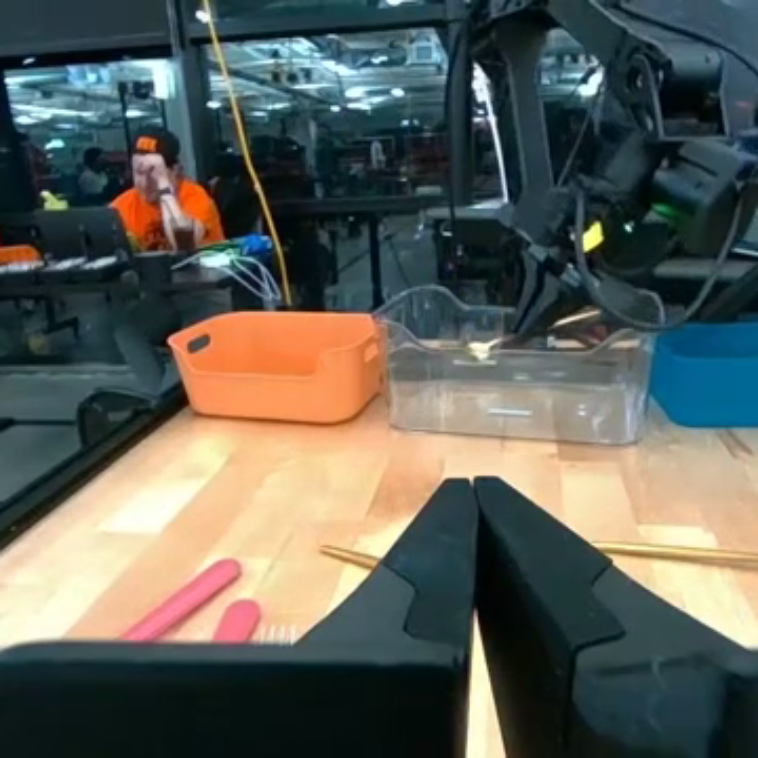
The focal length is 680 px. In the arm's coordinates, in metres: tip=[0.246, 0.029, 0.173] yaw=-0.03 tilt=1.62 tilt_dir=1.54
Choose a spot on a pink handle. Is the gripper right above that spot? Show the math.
Pink handle: pixel (222, 571)
Where the gripper would land: below the picture
Offset right in the picture ~ -0.126 m
Offset up in the picture ~ 0.267 m
Picture right, in the arm's axes = (cos(yaw), sin(yaw)) = (cos(-0.03), sin(-0.03)) = (1.000, -0.030)
Picture up, in the arm's axes = (-sin(yaw), cos(yaw)) = (0.030, 1.000)
Move = offset right * picture right + offset up * picture up = -0.126 * (1.000, -0.030) + 0.267 * (0.030, 1.000) = (-0.118, 0.271) m
Goal = tip + move = (0.246, 0.029) + (-0.118, 0.271) = (0.128, 0.300) m
Distance to move = sqrt((-0.118)**2 + 0.271**2) = 0.296 m
Lined up (within 0.02 m)? 0.296 >= 0.02, so no
